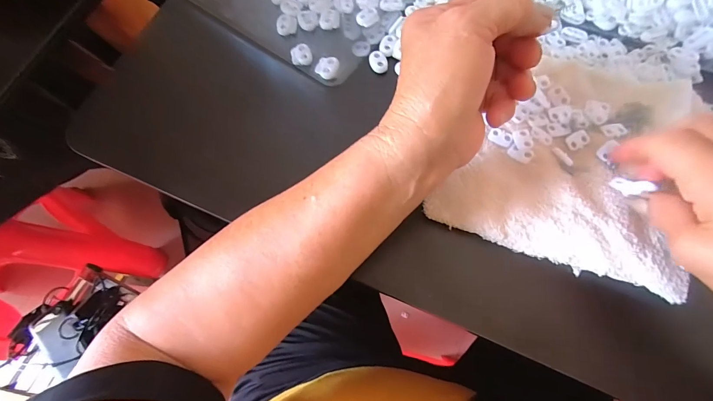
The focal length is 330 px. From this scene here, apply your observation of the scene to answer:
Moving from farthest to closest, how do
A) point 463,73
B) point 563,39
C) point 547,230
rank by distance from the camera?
point 563,39 → point 547,230 → point 463,73

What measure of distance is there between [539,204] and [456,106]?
124mm

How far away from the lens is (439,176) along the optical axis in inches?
7.70

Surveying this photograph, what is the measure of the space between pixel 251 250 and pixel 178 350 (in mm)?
80

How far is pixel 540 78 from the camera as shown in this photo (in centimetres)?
28.1

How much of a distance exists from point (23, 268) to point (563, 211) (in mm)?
1462

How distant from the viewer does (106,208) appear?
105.1 cm

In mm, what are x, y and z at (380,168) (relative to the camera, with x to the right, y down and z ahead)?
(13, -18, 187)

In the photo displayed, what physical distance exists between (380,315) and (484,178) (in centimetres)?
30.3

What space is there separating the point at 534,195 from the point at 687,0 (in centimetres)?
22.4

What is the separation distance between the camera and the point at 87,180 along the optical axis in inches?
49.18

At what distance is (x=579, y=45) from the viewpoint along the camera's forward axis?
304 mm

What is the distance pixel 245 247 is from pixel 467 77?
158mm

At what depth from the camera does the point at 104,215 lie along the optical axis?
40.88 inches

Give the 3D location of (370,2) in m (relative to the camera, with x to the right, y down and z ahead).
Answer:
(0.014, -0.194, 0.329)

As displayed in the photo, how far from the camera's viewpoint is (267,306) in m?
0.202

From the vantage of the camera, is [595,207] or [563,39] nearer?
[595,207]

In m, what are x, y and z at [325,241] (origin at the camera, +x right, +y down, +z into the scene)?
(-0.018, 0.024, 0.196)

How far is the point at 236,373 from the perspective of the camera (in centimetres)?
23.3

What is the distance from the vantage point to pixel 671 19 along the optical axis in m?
0.288

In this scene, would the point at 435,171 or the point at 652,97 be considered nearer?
the point at 435,171

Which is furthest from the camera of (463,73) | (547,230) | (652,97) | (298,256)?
(652,97)

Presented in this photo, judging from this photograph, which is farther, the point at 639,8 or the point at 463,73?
the point at 639,8
